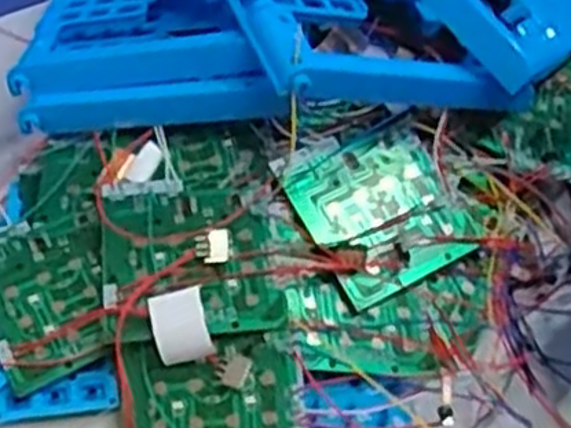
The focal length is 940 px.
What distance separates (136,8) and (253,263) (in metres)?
0.165

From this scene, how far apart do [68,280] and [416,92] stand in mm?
172

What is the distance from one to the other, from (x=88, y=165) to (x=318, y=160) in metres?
0.106

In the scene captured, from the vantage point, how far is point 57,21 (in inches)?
18.29

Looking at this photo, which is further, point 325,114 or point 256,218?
point 325,114

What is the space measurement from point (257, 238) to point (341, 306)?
0.045 m

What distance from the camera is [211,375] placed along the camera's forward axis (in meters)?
0.372

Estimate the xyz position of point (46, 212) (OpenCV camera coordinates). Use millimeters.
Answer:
(-106, -1, 414)

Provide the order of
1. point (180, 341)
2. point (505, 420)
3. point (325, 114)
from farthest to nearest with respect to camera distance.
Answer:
1. point (325, 114)
2. point (505, 420)
3. point (180, 341)

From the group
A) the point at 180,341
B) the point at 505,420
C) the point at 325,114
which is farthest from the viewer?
the point at 325,114

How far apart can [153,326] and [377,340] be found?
94 millimetres

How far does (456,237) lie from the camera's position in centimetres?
42.1

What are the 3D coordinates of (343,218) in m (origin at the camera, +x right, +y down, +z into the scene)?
(0.025, 0.002, 0.407)

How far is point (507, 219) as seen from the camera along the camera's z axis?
0.433 metres

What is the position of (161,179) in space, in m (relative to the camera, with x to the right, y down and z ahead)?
(-0.054, -0.015, 0.408)

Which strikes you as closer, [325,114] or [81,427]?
[81,427]

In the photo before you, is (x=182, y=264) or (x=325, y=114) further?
(x=325, y=114)

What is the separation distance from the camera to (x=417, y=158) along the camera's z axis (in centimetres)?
43.1

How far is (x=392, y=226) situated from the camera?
1.356 ft

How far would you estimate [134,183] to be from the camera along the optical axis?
40.7 cm

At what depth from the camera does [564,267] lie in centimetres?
45.6

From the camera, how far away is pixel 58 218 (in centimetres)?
41.4

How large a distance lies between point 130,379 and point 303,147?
12.5 centimetres
